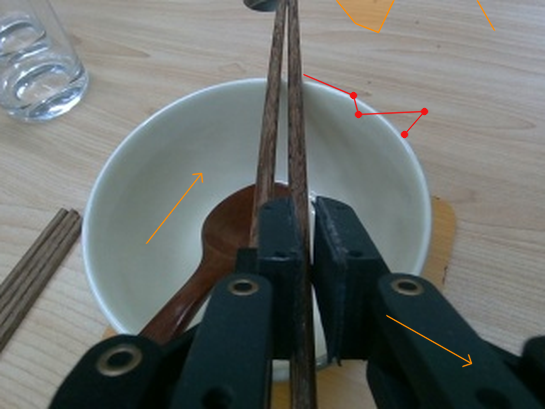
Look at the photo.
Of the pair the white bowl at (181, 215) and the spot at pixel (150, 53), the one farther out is the spot at pixel (150, 53).
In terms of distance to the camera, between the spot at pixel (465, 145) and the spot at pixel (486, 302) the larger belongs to the spot at pixel (465, 145).
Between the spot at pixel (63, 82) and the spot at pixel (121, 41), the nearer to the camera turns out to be the spot at pixel (63, 82).
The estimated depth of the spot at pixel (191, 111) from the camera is 16.2 cm.
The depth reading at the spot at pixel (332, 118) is 15.7 cm.
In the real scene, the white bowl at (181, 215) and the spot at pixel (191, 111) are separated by 4.8 cm, point to point.
